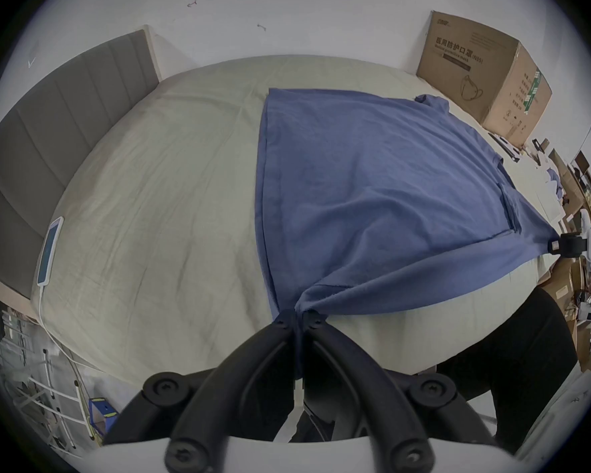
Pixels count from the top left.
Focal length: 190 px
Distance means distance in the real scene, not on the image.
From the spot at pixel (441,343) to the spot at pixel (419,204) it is 16.7 cm.
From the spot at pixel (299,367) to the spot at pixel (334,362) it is 3.5 cm.
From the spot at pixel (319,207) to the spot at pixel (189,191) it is 16.7 cm.
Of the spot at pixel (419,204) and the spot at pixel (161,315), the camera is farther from the spot at pixel (419,204).
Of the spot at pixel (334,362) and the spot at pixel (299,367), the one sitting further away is the spot at pixel (299,367).
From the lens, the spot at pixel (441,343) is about 14.4 cm away.
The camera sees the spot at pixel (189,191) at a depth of 21.9 cm.
